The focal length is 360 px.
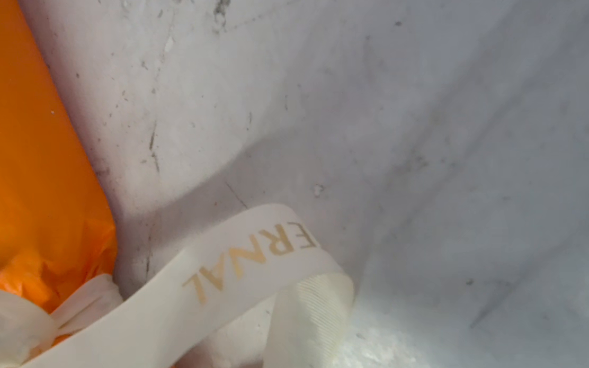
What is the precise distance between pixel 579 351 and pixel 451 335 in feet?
0.094

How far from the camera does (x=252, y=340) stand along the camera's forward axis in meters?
0.139

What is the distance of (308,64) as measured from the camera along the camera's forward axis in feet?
0.385

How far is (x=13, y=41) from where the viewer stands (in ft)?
0.426

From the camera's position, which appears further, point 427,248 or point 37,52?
point 37,52

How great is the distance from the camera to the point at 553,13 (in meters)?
0.099

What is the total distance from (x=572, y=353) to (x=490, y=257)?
30 millimetres

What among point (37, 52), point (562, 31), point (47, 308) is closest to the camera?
point (562, 31)

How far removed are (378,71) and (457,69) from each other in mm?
20

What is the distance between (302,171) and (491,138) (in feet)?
0.172

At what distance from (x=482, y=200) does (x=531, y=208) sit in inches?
0.42

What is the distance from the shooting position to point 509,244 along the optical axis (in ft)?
0.357

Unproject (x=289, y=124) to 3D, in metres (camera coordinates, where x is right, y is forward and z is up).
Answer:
(-0.003, 0.122, 0.019)

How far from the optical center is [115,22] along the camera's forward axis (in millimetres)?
138

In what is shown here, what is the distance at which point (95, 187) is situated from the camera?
141 mm

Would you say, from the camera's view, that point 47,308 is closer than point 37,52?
Yes

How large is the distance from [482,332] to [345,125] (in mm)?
69

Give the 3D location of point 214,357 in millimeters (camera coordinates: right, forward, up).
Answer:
(-35, 146, -69)

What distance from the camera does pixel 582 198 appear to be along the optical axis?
0.337ft

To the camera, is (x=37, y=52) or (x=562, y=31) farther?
(x=37, y=52)

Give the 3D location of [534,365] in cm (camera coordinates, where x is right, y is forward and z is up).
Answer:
(6.5, 11.1, -4.7)

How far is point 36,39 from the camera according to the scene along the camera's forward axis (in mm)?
153

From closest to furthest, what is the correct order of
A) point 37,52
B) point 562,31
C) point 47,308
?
1. point 562,31
2. point 47,308
3. point 37,52
